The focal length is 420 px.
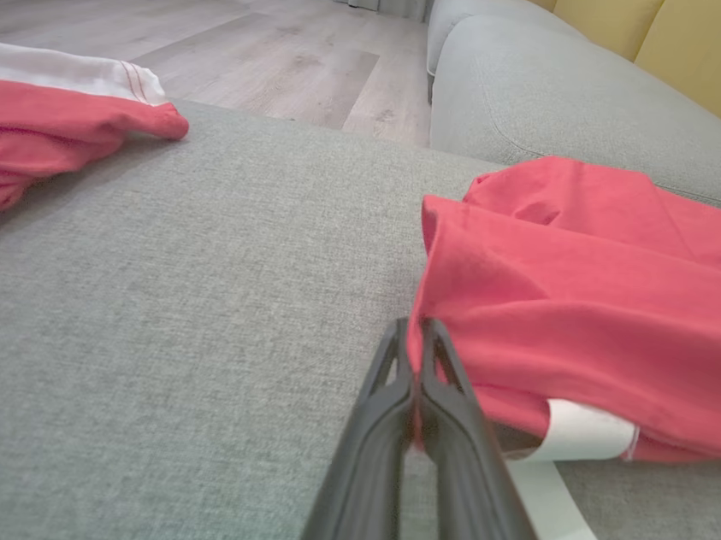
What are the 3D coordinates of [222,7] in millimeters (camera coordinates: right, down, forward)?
(-692, -1337, 2280)

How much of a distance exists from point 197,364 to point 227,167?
133 mm

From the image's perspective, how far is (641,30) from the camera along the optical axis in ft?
4.194

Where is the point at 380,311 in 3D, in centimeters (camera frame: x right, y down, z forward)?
(0.7, 1.5, 15.5)

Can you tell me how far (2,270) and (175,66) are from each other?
1.549 m

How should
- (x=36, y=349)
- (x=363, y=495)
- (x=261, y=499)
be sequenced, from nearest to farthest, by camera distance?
1. (x=363, y=495)
2. (x=261, y=499)
3. (x=36, y=349)

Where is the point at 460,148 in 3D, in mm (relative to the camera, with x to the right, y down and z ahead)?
(141, -171, 587)

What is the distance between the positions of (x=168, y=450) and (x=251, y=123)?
0.781 ft

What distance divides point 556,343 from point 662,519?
5.8cm

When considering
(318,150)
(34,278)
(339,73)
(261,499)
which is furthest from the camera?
(339,73)

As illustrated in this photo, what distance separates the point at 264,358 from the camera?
0.134 m

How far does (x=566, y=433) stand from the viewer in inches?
3.98

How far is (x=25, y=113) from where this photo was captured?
7.24 inches

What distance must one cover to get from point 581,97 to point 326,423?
2.088 ft

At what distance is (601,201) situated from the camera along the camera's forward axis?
8.23 inches

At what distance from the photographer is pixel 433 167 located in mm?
275

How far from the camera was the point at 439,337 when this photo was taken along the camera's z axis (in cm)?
9.2

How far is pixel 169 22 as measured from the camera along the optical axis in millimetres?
1875

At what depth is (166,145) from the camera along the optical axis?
9.63 inches

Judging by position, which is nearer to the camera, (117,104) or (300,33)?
(117,104)

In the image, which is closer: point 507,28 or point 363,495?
point 363,495

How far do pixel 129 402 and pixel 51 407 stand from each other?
19 mm
